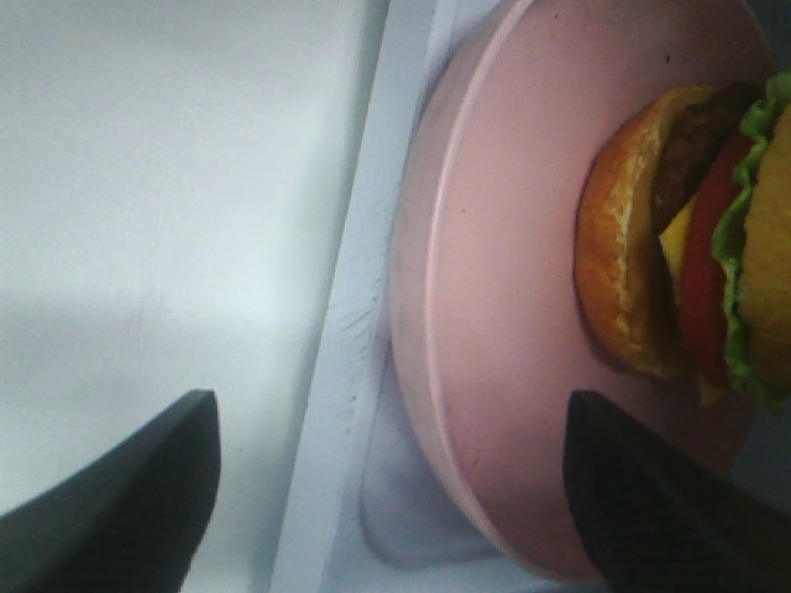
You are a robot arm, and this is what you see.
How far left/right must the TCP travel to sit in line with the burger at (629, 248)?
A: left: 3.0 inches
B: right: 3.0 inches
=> B
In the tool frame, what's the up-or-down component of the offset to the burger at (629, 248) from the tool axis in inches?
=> Up: 0.4 inches
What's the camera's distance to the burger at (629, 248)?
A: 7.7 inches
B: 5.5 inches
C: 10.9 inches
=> A
